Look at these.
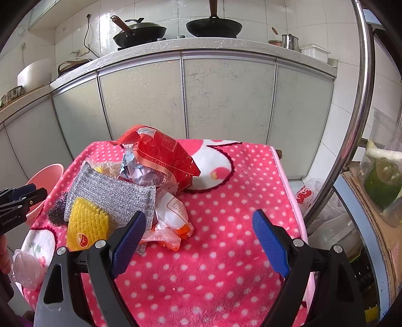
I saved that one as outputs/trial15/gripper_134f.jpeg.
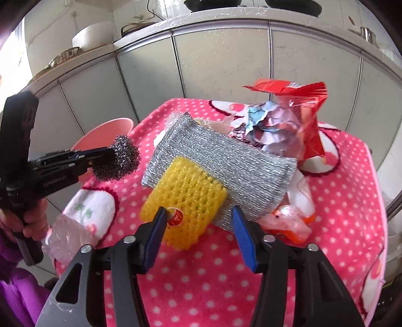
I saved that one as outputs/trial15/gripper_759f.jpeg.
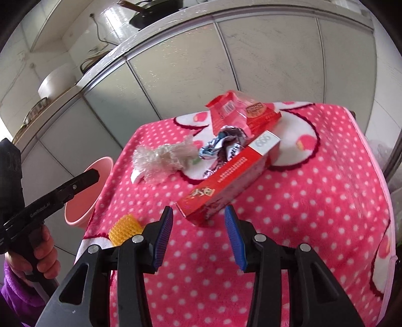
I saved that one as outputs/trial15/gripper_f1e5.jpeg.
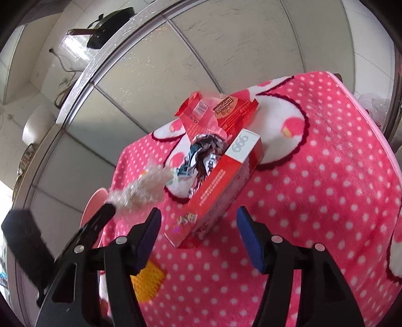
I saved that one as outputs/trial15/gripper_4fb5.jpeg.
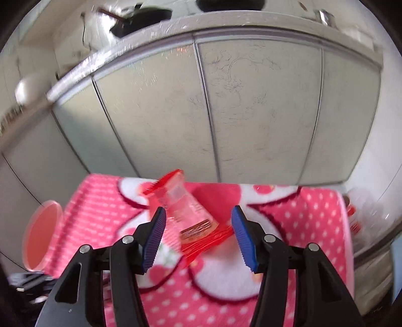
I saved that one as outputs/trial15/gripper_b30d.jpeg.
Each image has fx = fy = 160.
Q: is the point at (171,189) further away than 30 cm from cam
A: No
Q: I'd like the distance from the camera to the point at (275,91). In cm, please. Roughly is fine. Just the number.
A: 39
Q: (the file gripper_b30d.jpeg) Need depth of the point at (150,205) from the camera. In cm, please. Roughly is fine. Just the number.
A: 19
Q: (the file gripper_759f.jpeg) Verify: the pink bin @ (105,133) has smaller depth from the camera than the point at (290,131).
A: No
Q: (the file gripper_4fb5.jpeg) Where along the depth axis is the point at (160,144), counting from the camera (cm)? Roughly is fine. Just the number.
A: 30
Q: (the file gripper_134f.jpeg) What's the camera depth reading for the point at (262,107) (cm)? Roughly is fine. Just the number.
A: 62
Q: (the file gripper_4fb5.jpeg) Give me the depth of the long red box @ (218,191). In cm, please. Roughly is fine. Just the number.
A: 14
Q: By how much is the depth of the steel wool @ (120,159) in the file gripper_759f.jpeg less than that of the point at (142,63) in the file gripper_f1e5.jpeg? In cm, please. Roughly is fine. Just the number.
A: 33
